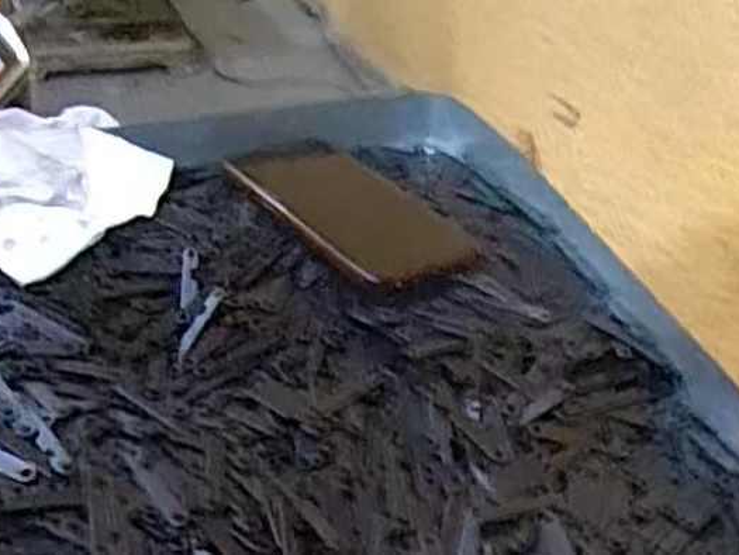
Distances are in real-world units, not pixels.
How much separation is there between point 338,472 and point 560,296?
174mm

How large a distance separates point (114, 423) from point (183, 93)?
2473 millimetres

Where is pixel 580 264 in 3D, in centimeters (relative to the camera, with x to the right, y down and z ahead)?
(11.9, -0.8, 59.9)

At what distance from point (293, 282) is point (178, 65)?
2394 mm

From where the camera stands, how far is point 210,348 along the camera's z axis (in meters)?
0.520

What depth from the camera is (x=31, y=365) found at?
0.497 meters

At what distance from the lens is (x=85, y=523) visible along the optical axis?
41.8 cm

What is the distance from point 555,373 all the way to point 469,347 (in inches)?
1.74

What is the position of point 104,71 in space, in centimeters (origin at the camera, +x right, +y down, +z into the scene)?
(-70.7, -55.1, 280.2)

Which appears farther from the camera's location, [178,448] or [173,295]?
[173,295]

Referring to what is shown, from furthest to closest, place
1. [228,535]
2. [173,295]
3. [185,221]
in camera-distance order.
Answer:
[185,221]
[173,295]
[228,535]

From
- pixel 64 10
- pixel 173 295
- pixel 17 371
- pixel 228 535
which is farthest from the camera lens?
pixel 64 10

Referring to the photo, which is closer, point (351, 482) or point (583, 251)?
point (351, 482)

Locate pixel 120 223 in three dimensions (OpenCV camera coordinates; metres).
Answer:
(-0.139, -0.030, 0.585)

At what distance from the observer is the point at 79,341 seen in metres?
0.514

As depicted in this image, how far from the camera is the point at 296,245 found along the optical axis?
1.925 ft

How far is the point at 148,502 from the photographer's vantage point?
0.432 meters

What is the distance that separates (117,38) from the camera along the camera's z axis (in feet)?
8.990

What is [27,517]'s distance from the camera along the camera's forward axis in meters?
0.418

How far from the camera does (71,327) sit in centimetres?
52.0

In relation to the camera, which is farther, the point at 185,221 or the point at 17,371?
the point at 185,221

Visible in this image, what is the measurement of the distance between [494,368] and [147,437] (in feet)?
0.560

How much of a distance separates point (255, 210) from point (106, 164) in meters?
0.088
